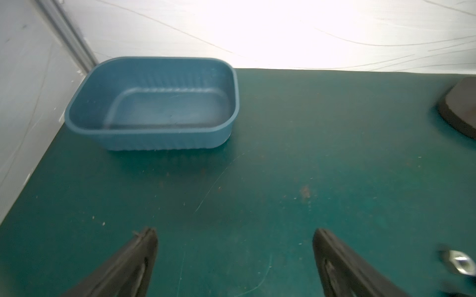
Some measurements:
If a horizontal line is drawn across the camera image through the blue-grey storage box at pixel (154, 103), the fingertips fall below it.
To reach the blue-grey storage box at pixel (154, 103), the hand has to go left.
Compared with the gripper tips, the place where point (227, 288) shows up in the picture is lower.
